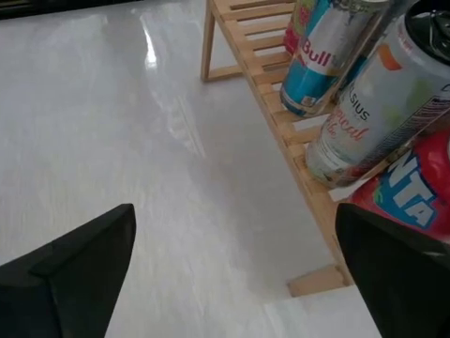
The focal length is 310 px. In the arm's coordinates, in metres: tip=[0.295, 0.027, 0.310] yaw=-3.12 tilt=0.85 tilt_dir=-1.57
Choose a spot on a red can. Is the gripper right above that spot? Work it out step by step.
Red can: pixel (441, 191)
Going straight down, the gripper lands at: (210, 302)
Error right in the picture ≈ 0.122 m
Error up in the picture ≈ 0.036 m
Picture right, in the arm's axes = (cos(yaw), sin(yaw)) = (cos(-3.12), sin(-3.12)) = (-1.000, -0.022)
Picture up, in the arm's axes = (-sin(yaw), cos(yaw)) = (0.022, -1.000)
Move = error right * picture right + error up * picture up = 0.122 * (-1.000, -0.022) + 0.036 * (0.022, -1.000) = (-0.121, -0.039) m
New position = tip + move = (0.295, 0.027) + (-0.121, -0.039) = (0.174, -0.012) m
Distance to move = sqrt((-0.121)^2 + (-0.039)^2) = 0.127 m
Lined up (within 0.02 m)? 0.127 >= 0.02, so no
